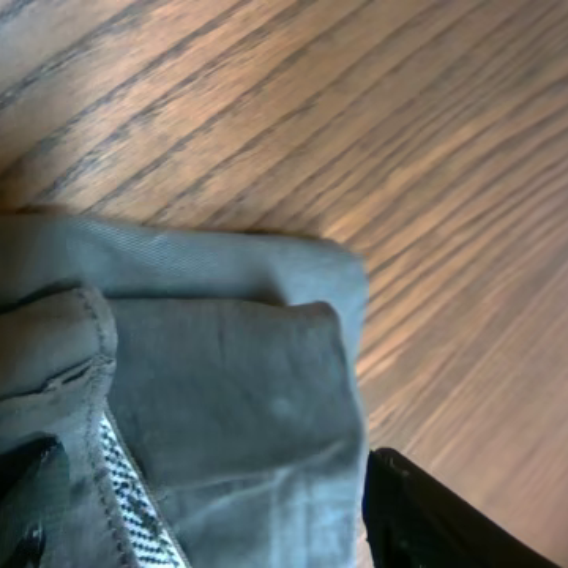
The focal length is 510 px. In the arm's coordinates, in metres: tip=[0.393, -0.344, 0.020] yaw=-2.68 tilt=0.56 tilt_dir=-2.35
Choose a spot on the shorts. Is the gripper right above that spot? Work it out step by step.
Shorts: pixel (234, 379)
Going straight down, the gripper lands at: (170, 420)
Error right in the image ~ 0.016 m
Error up in the image ~ 0.007 m
Image right, in the arm's axes = (cos(yaw), sin(yaw)) = (cos(-2.68), sin(-2.68)) = (-0.895, -0.445)
Image up, in the arm's axes = (-sin(yaw), cos(yaw)) = (0.445, -0.895)
Move = error right * image right + error up * image up = 0.016 * (-0.895, -0.445) + 0.007 * (0.445, -0.895) = (-0.011, -0.013) m
Target = tip + move = (0.393, -0.344) + (-0.011, -0.013) = (0.382, -0.357) m
Distance to move = sqrt((-0.011)**2 + (-0.013)**2) = 0.017 m
Lined up (within 0.02 m)? 0.017 < 0.02, so yes
